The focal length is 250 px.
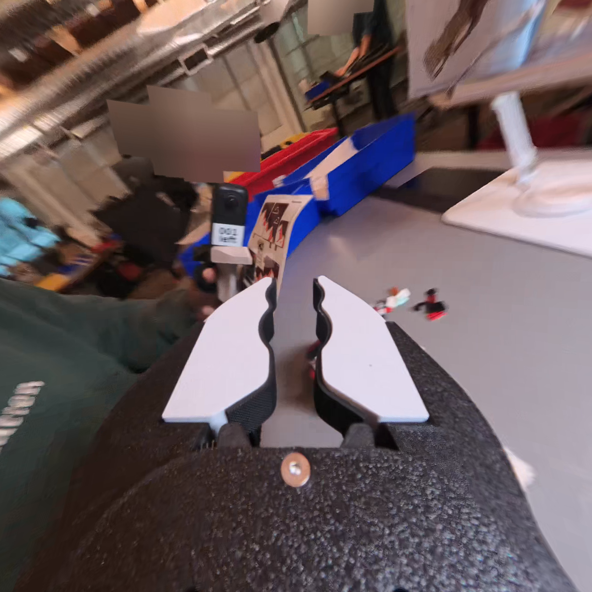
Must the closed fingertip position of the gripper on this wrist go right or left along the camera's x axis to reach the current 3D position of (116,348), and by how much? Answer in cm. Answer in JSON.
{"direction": "left", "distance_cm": 27.5}

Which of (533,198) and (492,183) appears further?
(492,183)

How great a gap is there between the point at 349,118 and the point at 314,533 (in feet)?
19.001

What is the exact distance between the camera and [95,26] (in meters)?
3.721

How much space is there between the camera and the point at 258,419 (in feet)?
0.243

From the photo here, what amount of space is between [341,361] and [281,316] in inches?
12.65

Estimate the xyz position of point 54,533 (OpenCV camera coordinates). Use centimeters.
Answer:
(-19.4, 19.1, 19.9)

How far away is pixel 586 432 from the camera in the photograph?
0.162 meters

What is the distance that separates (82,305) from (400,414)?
1.542 feet

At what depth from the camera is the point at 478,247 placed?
32.0 centimetres

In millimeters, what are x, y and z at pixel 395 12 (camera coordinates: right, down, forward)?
(1674, -4764, 4169)

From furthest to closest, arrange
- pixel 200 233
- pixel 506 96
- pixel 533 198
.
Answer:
pixel 200 233
pixel 533 198
pixel 506 96

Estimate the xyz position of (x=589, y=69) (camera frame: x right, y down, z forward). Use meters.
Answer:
(0.232, -0.179, 0.196)

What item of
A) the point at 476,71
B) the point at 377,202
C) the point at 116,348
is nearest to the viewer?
the point at 476,71

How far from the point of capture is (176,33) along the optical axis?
432.5cm

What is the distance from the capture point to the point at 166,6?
3.945 metres

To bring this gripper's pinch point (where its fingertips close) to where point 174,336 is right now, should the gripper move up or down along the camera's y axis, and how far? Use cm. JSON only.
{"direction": "down", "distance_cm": 7.0}

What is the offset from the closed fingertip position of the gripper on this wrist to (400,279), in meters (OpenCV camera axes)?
(0.144, -0.014, 0.195)

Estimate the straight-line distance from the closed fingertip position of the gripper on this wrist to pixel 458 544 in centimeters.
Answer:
11.8

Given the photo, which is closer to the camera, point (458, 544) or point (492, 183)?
point (458, 544)

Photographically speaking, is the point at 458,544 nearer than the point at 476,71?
Yes

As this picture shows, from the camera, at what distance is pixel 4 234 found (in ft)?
14.893

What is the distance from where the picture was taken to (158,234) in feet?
3.910

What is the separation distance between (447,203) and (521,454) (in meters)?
0.383

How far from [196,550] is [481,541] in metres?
0.046

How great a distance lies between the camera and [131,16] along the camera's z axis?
3.927m

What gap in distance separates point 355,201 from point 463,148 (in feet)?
8.203
